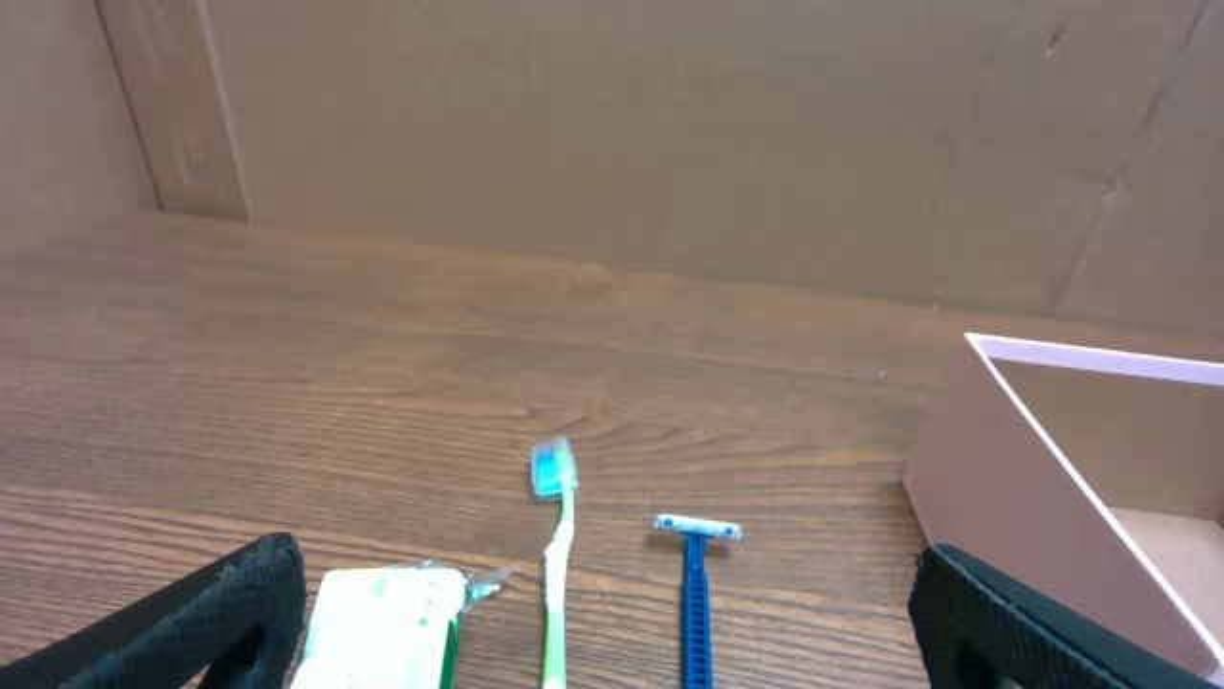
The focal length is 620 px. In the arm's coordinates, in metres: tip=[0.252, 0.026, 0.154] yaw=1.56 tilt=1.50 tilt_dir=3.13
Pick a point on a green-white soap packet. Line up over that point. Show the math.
Green-white soap packet: at (383, 621)
Where the gripper would land: below the picture
Gap right in the picture ≈ -0.074 m
Gap up in the picture ≈ 0.085 m
Picture right, in the arm's axes = (cos(yaw), sin(yaw)) = (cos(1.56), sin(1.56)) = (0.011, 1.000)
Picture up, in the arm's axes = (-sin(yaw), cos(yaw)) = (-1.000, 0.011)
Move = gap right · picture right + gap up · picture up = -0.074 · (0.011, 1.000) + 0.085 · (-1.000, 0.011) = (-0.086, -0.073) m
Goal = tip + move = (0.252, 0.026) + (-0.086, -0.073) = (0.166, -0.047) m
Distance to move = √((-0.086)² + (-0.073)²) = 0.113 m
Lined up before moving (within 0.02 m)? 0.113 ≥ 0.02, so no
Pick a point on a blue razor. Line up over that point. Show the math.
Blue razor: at (695, 594)
Where the gripper would land: below the picture
Gap right in the picture ≈ 0.054 m
Gap up in the picture ≈ 0.125 m
Picture right, in the arm's axes = (cos(yaw), sin(yaw)) = (cos(1.56), sin(1.56)) = (0.011, 1.000)
Picture up, in the arm's axes = (-sin(yaw), cos(yaw)) = (-1.000, 0.011)
Move = gap right · picture right + gap up · picture up = 0.054 · (0.011, 1.000) + 0.125 · (-1.000, 0.011) = (-0.124, 0.055) m
Goal = tip + move = (0.252, 0.026) + (-0.124, 0.055) = (0.128, 0.081) m
Distance to move = √((-0.124)² + 0.055²) = 0.136 m
Lined up before moving (within 0.02 m)? 0.136 ≥ 0.02, so no
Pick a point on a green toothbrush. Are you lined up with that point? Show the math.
Green toothbrush: at (557, 555)
Where the gripper would land: below the picture
Gap right in the picture ≈ -0.012 m
Gap up in the picture ≈ 0.144 m
Picture right, in the arm's axes = (cos(yaw), sin(yaw)) = (cos(1.56), sin(1.56)) = (0.011, 1.000)
Picture up, in the arm's axes = (-sin(yaw), cos(yaw)) = (-1.000, 0.011)
Move = gap right · picture right + gap up · picture up = -0.012 · (0.011, 1.000) + 0.144 · (-1.000, 0.011) = (-0.144, -0.010) m
Goal = tip + move = (0.252, 0.026) + (-0.144, -0.010) = (0.108, 0.016) m
Distance to move = √((-0.144)² + (-0.010)²) = 0.144 m
Lined up (within 0.02 m)? 0.144 ≥ 0.02, so no
